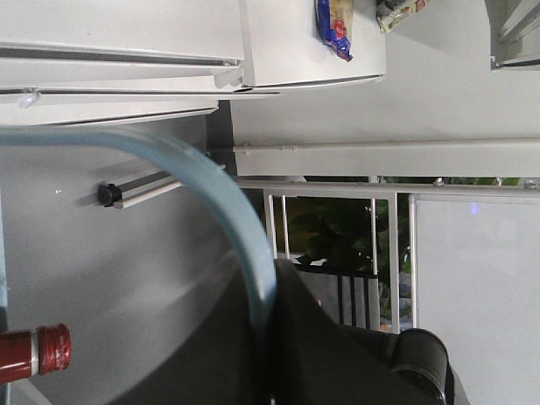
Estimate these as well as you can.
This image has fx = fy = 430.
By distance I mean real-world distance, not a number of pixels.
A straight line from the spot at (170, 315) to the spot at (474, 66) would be 1.216 m long.
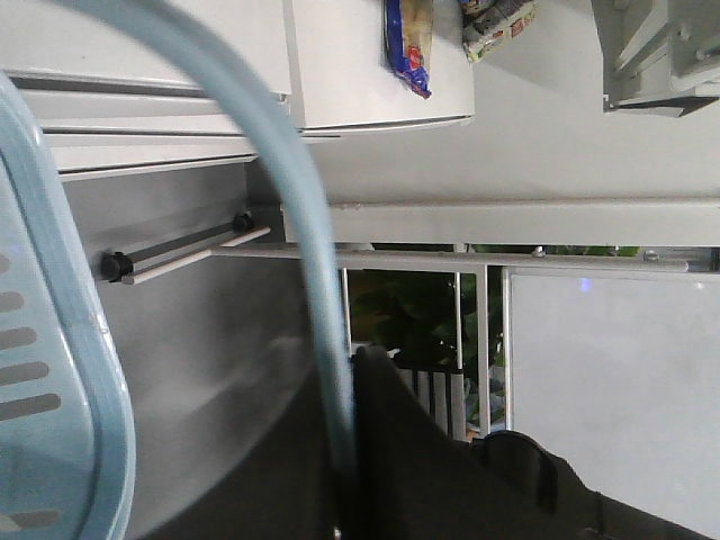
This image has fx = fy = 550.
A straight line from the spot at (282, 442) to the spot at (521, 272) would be 1.094 m long.
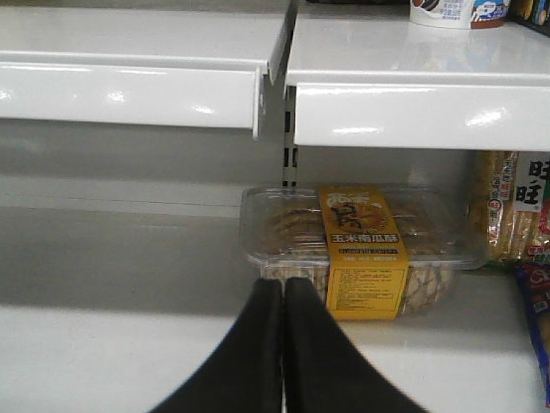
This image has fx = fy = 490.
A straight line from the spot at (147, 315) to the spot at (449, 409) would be 0.300 m long.
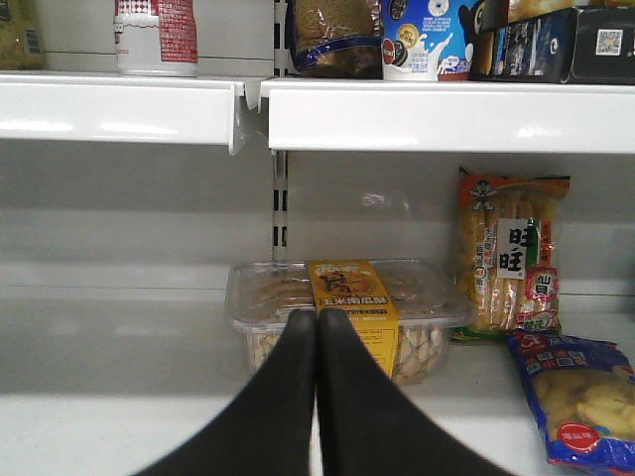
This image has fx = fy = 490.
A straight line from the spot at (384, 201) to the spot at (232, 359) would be 0.265 m long.
